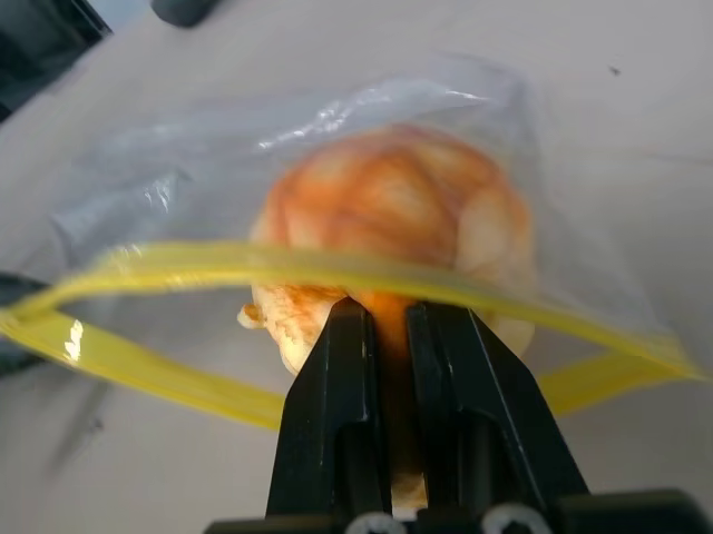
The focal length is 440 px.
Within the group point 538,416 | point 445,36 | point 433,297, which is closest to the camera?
point 538,416

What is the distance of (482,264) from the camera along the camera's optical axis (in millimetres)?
91

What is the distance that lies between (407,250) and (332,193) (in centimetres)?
2.2

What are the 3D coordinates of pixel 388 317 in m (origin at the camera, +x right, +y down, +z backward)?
(0.006, 0.009, -0.080)

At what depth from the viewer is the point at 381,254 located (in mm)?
85

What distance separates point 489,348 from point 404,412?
1.7 cm

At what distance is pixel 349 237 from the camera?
0.291ft

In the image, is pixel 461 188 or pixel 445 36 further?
pixel 445 36

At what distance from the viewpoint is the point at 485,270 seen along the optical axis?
91 mm

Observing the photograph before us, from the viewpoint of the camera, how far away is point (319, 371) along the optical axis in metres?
0.068

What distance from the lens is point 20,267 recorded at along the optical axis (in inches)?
11.29

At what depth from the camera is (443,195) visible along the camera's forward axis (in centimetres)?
9.4

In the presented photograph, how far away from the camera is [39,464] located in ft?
0.627

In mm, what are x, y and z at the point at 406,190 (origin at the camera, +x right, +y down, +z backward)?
(11, -16, -92)

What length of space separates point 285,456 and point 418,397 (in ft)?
0.068

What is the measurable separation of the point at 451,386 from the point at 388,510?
0.74 inches

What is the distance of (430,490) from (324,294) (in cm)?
4.3

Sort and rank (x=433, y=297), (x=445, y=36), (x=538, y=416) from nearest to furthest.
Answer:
(x=538, y=416) < (x=433, y=297) < (x=445, y=36)

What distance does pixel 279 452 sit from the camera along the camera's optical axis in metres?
0.061

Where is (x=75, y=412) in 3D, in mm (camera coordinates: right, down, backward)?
(-130, 67, -200)

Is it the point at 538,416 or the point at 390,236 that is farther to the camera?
the point at 390,236
